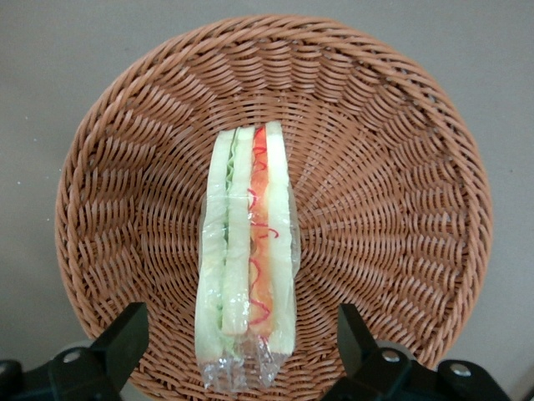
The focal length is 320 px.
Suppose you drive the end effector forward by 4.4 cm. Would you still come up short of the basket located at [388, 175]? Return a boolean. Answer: True
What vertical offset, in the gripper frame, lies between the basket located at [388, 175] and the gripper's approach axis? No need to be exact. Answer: Up 6 cm
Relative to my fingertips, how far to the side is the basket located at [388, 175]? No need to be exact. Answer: Right 10 cm
